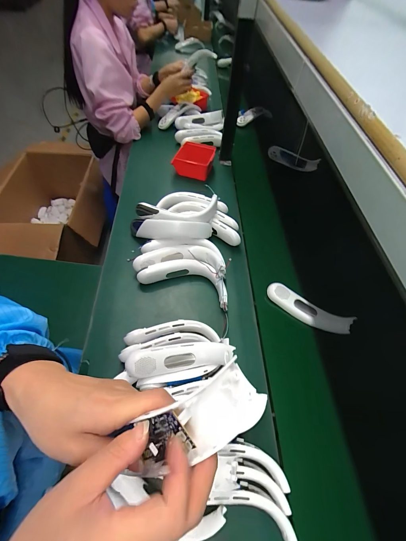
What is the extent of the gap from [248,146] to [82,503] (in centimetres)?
117.5

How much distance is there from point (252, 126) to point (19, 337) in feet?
3.777

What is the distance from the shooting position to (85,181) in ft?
4.518

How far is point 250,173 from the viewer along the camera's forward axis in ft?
3.608

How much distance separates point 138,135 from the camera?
0.955m

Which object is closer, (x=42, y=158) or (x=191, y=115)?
(x=191, y=115)

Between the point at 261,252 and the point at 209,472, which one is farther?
the point at 261,252

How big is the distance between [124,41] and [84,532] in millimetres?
1238

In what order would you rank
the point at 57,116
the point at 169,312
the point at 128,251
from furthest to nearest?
the point at 57,116, the point at 128,251, the point at 169,312

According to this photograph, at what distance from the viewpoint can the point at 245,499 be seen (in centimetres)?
37.6

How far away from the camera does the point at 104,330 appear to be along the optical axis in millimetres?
602

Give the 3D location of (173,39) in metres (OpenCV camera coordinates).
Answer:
(-0.182, -1.406, 1.506)

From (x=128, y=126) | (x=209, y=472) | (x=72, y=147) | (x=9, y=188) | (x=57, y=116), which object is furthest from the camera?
(x=9, y=188)

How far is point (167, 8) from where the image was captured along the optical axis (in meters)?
1.532

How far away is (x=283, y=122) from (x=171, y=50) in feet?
3.230

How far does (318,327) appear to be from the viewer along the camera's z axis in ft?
1.915

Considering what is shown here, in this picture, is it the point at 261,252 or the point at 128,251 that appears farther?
the point at 261,252

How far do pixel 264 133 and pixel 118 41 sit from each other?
0.617 metres

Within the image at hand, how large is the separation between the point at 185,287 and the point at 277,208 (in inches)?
28.31

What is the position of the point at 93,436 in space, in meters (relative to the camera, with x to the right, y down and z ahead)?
(-0.085, 0.130, 0.194)

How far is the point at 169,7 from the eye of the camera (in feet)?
4.978

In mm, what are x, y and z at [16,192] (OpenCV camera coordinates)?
(-1222, -510, 1627)

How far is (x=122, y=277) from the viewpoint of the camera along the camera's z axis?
0.662 meters
